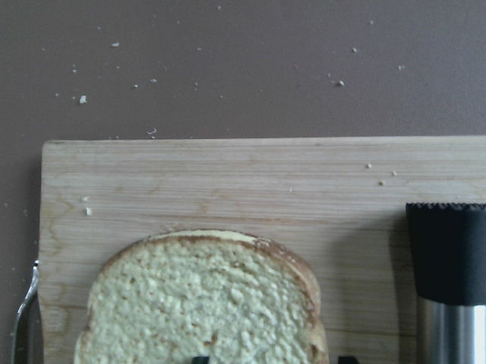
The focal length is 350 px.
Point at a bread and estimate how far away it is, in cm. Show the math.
Pixel: (228, 297)
Endpoints: (89, 296), (319, 296)
Size in the image = 319 - 89 = 230 px
True size: about 10.2 cm
Distance from the camera = focal length * true size / size in the image = 350 * 10.2 / 230 = 15.5 cm
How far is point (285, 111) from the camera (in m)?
0.183
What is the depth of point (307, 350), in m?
0.143
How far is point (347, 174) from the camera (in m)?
0.162
